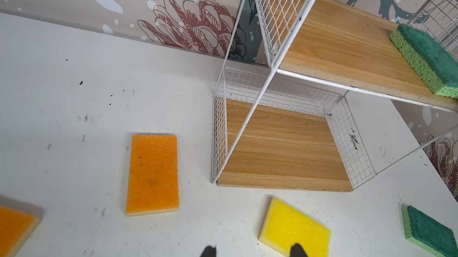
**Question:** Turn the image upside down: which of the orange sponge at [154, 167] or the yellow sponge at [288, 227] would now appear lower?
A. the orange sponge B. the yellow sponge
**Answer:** A. the orange sponge

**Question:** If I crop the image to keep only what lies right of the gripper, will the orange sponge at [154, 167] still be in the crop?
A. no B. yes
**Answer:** A. no

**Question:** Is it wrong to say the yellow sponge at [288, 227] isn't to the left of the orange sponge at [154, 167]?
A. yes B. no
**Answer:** B. no

